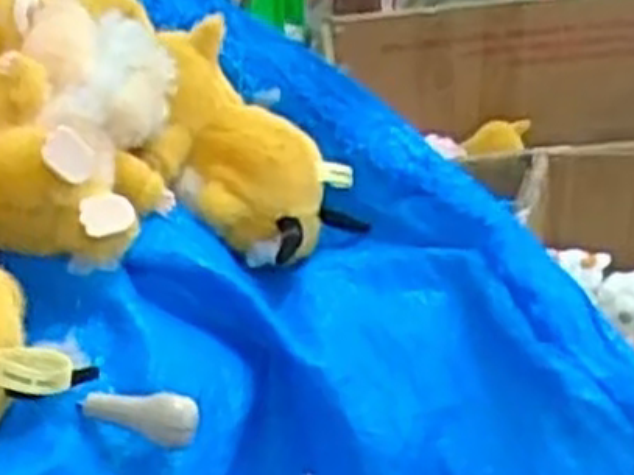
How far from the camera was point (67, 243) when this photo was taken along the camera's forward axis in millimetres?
511

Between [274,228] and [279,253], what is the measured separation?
0.019 m

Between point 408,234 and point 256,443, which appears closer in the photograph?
point 256,443

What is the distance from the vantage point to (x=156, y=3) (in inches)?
26.25

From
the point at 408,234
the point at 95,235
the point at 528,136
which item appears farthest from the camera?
the point at 528,136

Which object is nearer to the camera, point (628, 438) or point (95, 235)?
point (95, 235)

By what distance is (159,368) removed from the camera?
49.8 centimetres

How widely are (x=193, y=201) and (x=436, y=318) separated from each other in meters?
0.143

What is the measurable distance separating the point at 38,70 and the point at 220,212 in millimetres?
134

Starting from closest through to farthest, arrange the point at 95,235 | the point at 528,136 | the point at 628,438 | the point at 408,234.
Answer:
the point at 95,235
the point at 628,438
the point at 408,234
the point at 528,136

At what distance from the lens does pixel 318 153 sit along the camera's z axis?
628 millimetres

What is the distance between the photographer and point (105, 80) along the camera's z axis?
529mm

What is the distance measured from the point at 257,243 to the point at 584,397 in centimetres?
18.1

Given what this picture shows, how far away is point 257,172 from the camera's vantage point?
1.945 feet

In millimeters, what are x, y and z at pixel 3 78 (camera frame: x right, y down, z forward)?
(-138, -70, 491)

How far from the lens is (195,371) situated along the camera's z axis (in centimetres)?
50.5

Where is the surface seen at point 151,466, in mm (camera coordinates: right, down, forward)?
(-70, 97, 467)

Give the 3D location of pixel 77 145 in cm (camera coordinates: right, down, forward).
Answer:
(-10.3, -3.9, 47.8)

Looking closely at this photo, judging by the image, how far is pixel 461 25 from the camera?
5.021 feet

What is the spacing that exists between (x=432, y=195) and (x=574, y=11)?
3.143 feet

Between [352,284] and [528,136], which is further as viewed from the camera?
[528,136]

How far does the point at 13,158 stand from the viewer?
484mm

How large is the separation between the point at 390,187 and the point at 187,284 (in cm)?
15.2
